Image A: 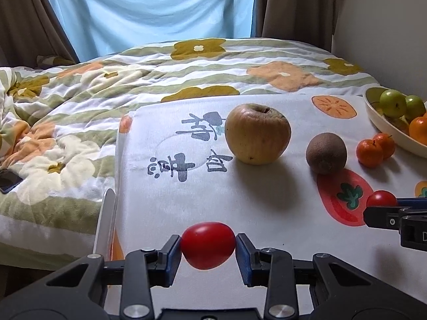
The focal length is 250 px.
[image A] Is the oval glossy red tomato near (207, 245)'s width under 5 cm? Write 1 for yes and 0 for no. 1
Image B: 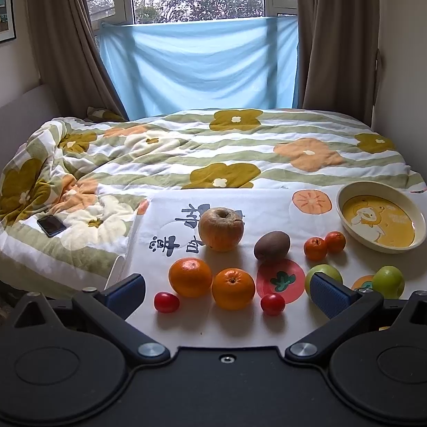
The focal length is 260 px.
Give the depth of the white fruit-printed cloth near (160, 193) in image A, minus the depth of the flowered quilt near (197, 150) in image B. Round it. -86 cm
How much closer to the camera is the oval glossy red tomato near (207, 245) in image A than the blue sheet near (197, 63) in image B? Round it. 134 cm
